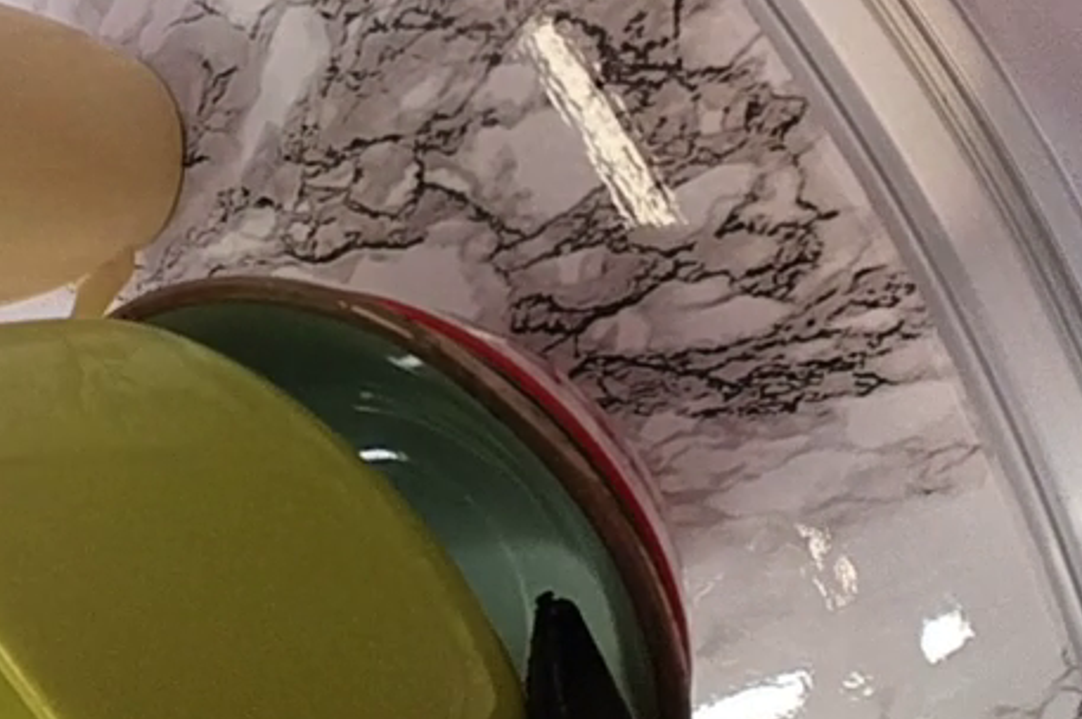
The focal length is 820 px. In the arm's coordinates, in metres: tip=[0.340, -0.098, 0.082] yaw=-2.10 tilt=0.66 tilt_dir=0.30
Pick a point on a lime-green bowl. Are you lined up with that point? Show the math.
Lime-green bowl: at (143, 587)
Going straight down, the gripper lands at: (615, 479)
Offset right in the picture ≈ -0.003 m
Offset up in the picture ≈ 0.025 m, ignoring height (the point only appears below the landing spot because of the viewpoint)
Picture right, in the arm's axes = (cos(yaw), sin(yaw)) = (cos(-2.10), sin(-2.10)) = (-0.505, -0.863)
Picture up, in the arm's axes = (-sin(yaw), cos(yaw)) = (0.863, -0.505)
Move = offset right · picture right + offset up · picture up = -0.003 · (-0.505, -0.863) + 0.025 · (0.863, -0.505) = (0.023, -0.010) m
Goal = tip + move = (0.340, -0.098) + (0.023, -0.010) = (0.363, -0.108) m
Length of the move = √(0.023² + (-0.010)²) = 0.025 m
Lined up (within 0.02 m)? 0.025 ≥ 0.02, so no
